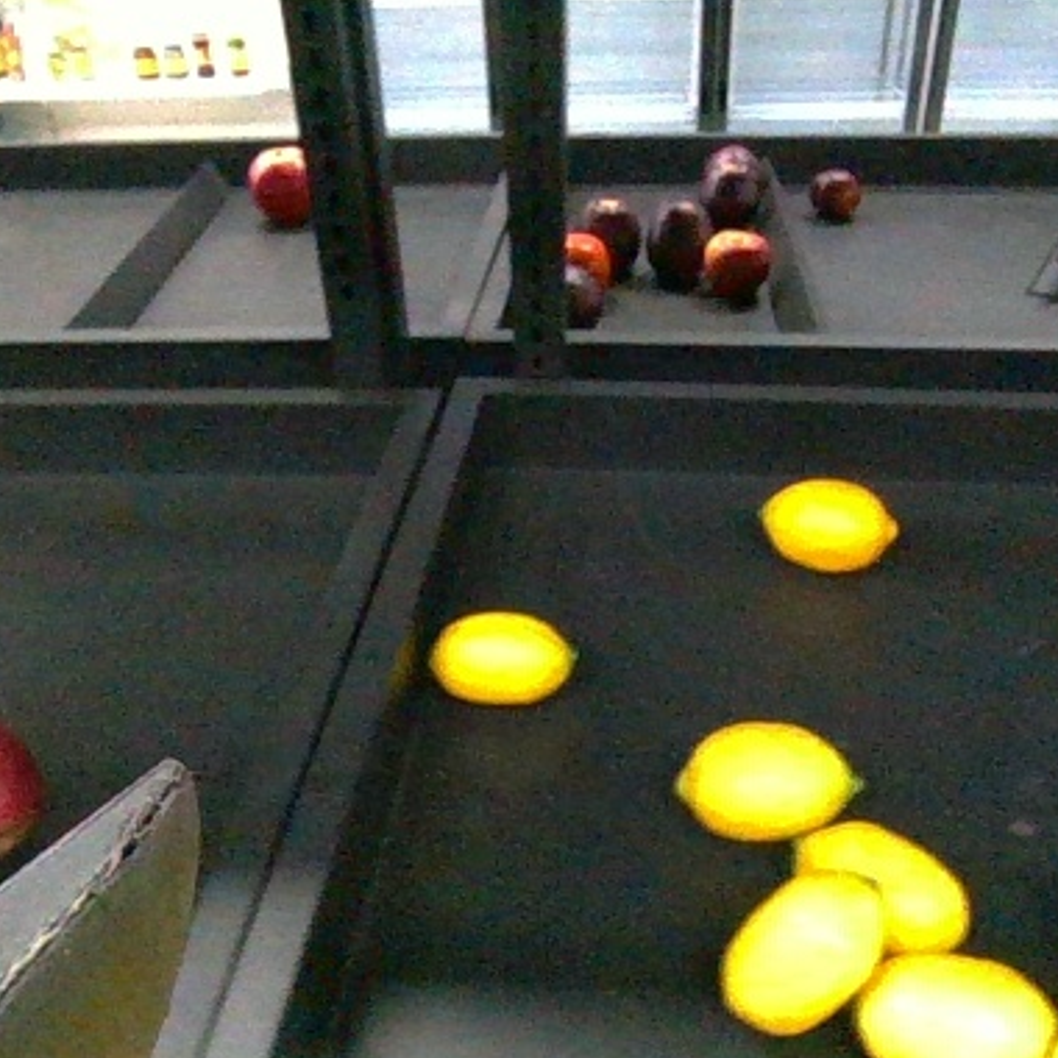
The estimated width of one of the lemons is 64 millimeters.
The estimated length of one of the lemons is 98 millimeters.
